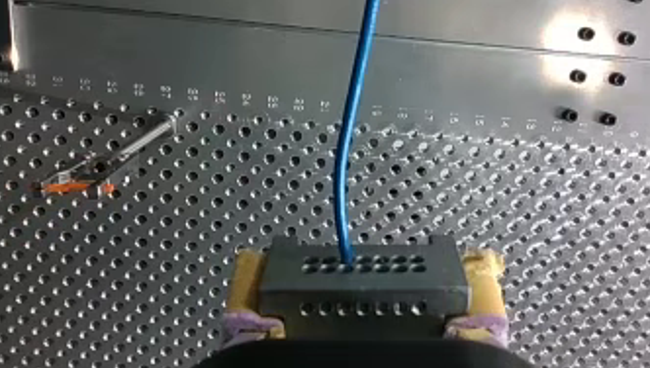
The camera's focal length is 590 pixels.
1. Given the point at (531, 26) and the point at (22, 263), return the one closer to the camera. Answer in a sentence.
Comparing the point at (531, 26) and the point at (22, 263), the smaller distance from the camera belongs to the point at (531, 26).
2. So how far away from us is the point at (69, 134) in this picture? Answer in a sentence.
The camera sees the point at (69, 134) at a depth of 46 centimeters.
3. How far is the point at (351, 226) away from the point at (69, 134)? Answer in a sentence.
Measured point to point, the point at (351, 226) and the point at (69, 134) are 23 centimeters apart.
